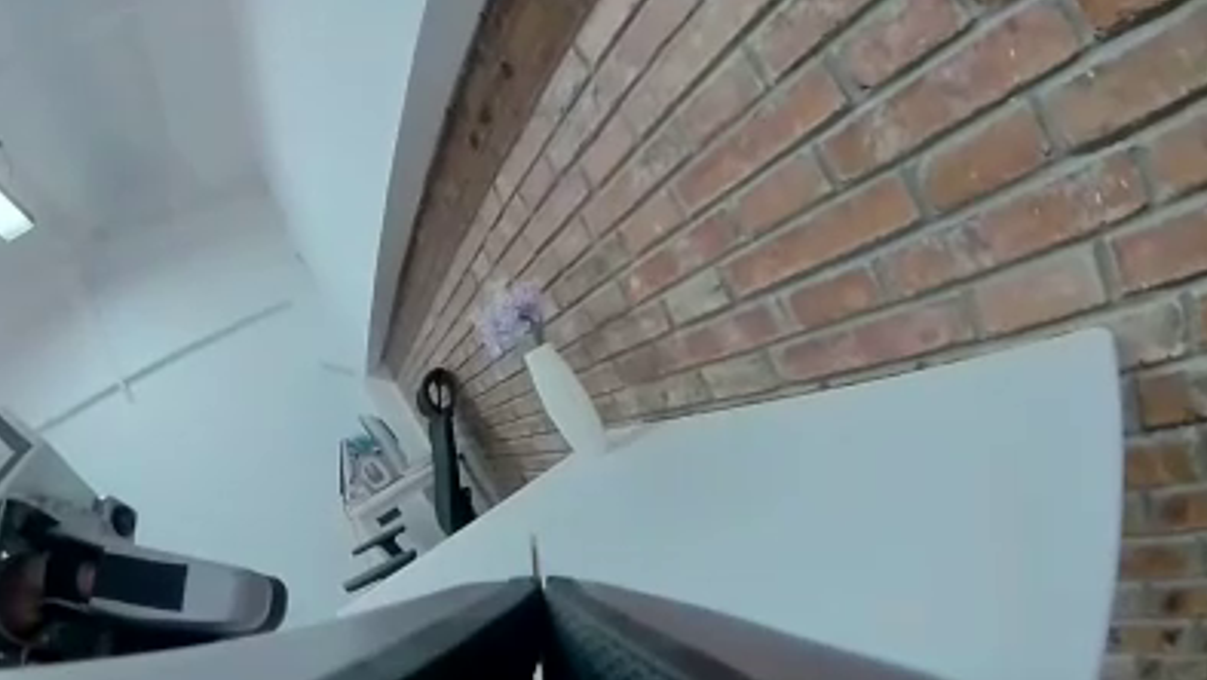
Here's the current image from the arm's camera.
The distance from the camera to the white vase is 779 millimeters.
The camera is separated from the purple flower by 744 millimeters.
